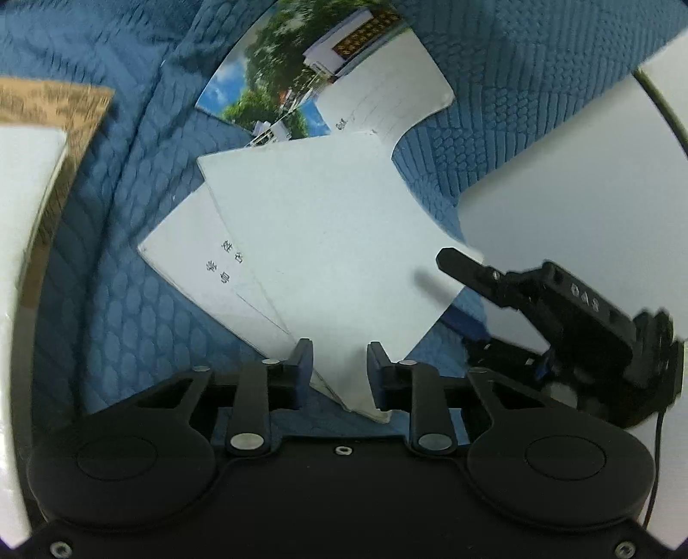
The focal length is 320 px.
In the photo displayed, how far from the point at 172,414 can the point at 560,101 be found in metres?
0.396

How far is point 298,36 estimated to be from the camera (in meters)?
0.204

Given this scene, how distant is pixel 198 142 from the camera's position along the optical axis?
18.1 centimetres

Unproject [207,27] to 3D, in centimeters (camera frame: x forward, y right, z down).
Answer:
(16.3, -9.5, -17.2)

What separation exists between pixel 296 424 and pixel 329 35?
27.8cm

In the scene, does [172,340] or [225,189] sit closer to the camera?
[172,340]

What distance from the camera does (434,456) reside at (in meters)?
0.055

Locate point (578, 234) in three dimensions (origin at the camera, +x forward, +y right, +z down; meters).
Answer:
(0.334, 0.307, -0.046)

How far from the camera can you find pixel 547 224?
1.214 feet

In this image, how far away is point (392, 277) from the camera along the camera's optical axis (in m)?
0.249

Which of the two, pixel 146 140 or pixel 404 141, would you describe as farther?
pixel 404 141

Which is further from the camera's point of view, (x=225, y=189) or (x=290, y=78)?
(x=290, y=78)

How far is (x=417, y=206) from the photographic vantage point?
0.311 m

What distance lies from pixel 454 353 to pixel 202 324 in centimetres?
21.6

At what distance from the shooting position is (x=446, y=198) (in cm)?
38.0

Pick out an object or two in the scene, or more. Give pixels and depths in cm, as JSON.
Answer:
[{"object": "blue quilted cloth", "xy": [108, 275], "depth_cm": 12.5}, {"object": "white booklet", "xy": [327, 241], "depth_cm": 22.0}]

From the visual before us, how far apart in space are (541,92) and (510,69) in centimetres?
4.8

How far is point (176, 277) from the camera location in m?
0.147
